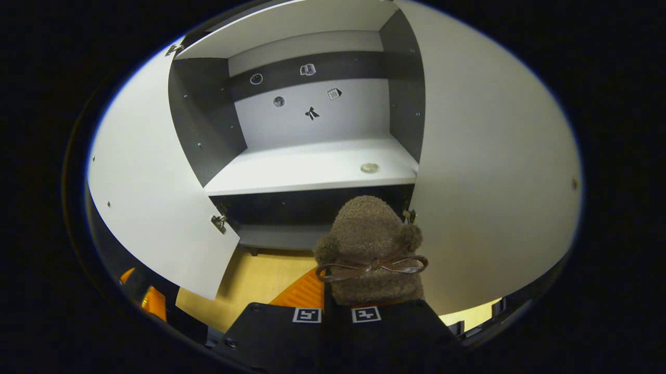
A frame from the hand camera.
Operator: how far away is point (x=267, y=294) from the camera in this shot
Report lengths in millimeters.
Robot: ~388 mm
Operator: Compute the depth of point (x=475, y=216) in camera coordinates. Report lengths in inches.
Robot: ~5.1 in
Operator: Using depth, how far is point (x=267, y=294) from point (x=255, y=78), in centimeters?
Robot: ~77.0 cm
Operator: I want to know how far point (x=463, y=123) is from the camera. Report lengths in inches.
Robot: ~4.9 in
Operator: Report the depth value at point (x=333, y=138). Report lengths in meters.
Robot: ~0.490 m
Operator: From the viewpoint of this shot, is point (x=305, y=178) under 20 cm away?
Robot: No
